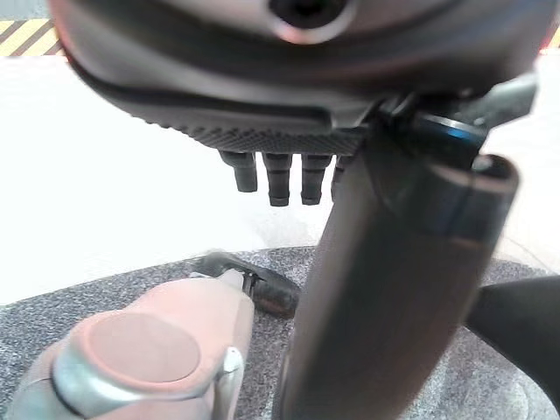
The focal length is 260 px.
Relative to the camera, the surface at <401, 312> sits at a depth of 5.8 cm.
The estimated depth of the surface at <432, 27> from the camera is 4.4 cm.
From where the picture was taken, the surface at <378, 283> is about 5.8 cm away.
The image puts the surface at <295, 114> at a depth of 6.0 cm.
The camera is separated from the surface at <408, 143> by 5.5 cm.
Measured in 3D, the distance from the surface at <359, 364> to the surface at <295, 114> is 6.2 cm.
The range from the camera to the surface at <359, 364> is 6.6 cm.
